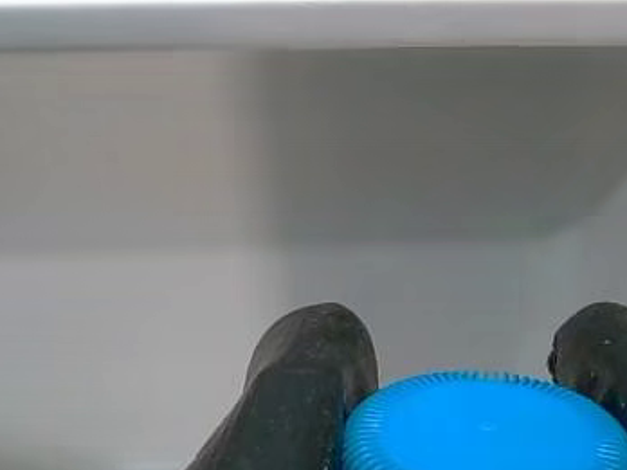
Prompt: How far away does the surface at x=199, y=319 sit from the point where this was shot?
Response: 0.260 m

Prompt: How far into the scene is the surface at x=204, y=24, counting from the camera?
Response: 0.135 m

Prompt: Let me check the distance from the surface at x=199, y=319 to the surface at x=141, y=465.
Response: 0.080 m

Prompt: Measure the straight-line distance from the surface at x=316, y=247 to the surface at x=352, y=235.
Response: 0.013 m

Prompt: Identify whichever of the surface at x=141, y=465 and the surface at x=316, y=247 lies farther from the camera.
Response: the surface at x=141, y=465

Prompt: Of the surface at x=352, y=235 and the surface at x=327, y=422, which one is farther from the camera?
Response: the surface at x=352, y=235

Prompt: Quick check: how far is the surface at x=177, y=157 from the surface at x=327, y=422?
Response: 0.159 m

